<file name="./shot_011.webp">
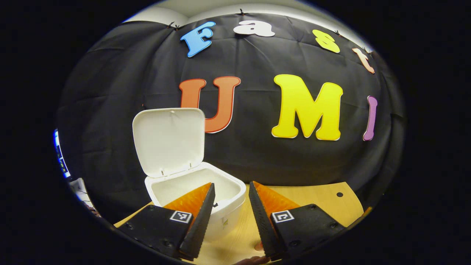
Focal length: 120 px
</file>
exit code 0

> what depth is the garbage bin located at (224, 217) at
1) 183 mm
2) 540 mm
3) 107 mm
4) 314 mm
1
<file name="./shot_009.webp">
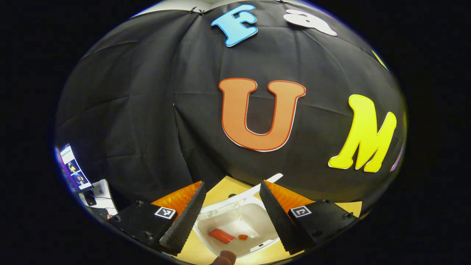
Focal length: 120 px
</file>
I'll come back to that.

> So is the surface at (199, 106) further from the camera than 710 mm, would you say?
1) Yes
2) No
2
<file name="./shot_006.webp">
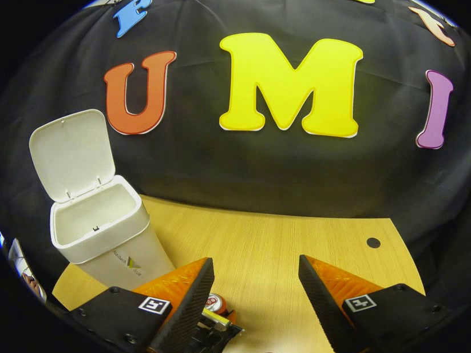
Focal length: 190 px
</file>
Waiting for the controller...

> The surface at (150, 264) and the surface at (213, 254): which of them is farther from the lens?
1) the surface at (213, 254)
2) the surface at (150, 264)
1
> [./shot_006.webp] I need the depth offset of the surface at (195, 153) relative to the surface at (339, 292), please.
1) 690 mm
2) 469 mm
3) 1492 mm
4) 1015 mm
2
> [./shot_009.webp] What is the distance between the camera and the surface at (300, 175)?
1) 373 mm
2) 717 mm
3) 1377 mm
1
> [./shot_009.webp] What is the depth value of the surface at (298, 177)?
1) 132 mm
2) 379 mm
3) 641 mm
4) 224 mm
2
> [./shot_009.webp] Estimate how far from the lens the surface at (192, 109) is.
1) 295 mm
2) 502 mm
2
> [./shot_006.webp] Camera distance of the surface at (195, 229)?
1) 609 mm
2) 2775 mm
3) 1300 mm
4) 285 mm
1
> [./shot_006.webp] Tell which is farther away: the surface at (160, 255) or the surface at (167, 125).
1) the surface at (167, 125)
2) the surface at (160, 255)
1
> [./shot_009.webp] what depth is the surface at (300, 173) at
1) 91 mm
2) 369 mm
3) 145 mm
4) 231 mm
2
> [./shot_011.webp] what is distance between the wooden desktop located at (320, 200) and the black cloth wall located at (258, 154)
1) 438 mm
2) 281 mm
1
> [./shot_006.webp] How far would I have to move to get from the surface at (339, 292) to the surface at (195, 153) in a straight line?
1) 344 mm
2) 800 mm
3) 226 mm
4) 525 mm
4
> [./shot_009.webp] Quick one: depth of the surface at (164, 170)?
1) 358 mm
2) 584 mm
2
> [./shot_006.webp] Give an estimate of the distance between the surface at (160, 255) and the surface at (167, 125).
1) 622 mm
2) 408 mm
2
